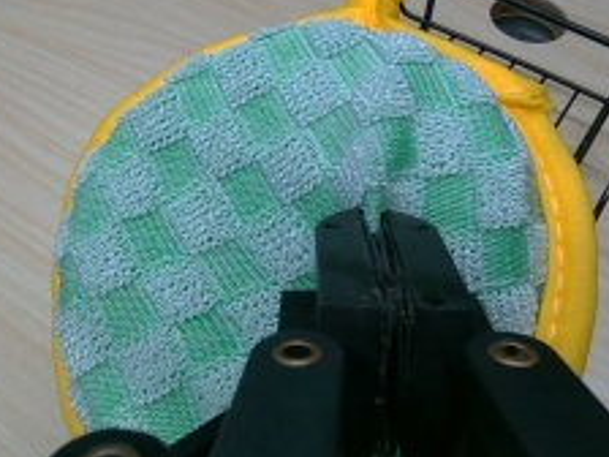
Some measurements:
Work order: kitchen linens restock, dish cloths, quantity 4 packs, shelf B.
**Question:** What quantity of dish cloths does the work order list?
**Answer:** 4 packs

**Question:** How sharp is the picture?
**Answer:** The picture is somewhat soft and low in resolution, but the main shapes are clear.

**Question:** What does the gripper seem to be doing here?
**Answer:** Grasping or handling a cloth item

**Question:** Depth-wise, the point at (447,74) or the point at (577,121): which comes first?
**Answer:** The point at (447,74) is in front.

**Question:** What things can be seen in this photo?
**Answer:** A round green and grey checked cloth pad with yellow edging, a black gripper, part of a black wire rack or basket, and a pale wood-look surface with a dark round spot.

